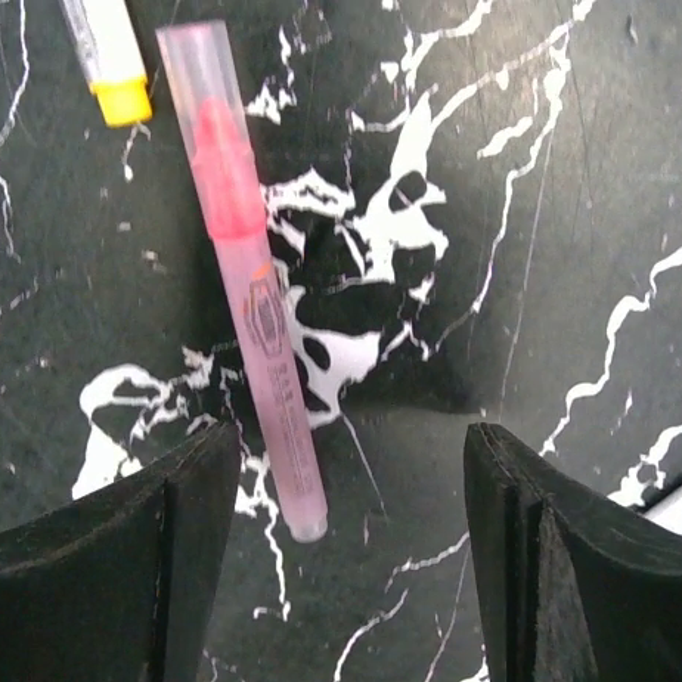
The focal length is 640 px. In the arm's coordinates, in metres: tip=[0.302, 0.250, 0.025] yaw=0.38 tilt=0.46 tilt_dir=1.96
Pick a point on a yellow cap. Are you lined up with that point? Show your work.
Yellow cap: at (121, 95)
Spot straight below the gripper: (351, 412)
Offset right in the image ≈ -0.042 m
Offset up in the image ≈ 0.074 m
Image right, in the arm's axes = (cos(yaw), sin(yaw)) = (cos(0.38), sin(0.38)) = (0.929, 0.371)
Image up, in the arm's axes = (-sin(yaw), cos(yaw)) = (-0.371, 0.929)
Move = offset right × image right + offset up × image up = -0.042 × (0.929, 0.371) + 0.074 × (-0.371, 0.929) = (-0.066, 0.053) m
Target = tip + move = (0.302, 0.250) + (-0.066, 0.053) = (0.236, 0.303) m
Distance to move = √((-0.066)² + 0.053²) = 0.085 m
Lined up (within 0.02 m)? 0.085 ≥ 0.02, so no
